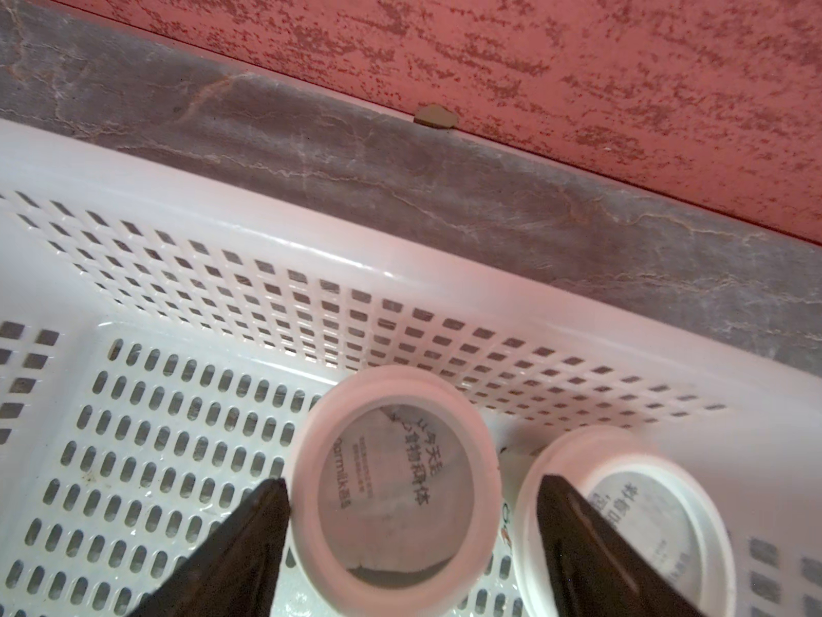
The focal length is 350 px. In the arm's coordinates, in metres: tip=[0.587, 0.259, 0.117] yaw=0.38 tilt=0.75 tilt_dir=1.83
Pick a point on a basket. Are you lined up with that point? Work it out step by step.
Basket: pixel (251, 235)
Going straight down, the gripper lands at: (389, 457)
Gap right in the image ≈ -0.047 m
Gap up in the image ≈ 0.066 m
Image right, in the arm's axes = (cos(yaw), sin(yaw)) = (cos(0.38), sin(0.38)) = (0.929, 0.371)
Image up, in the arm's axes = (-sin(yaw), cos(yaw)) = (-0.371, 0.929)
Move = gap right * image right + gap up * image up = -0.047 * (0.929, 0.371) + 0.066 * (-0.371, 0.929) = (-0.068, 0.044) m
Target = tip + move = (0.587, 0.259) + (-0.068, 0.044) = (0.519, 0.303) m
Distance to move = sqrt((-0.068)^2 + 0.044^2) = 0.081 m
Lined up (within 0.02 m)? 0.081 >= 0.02, so no
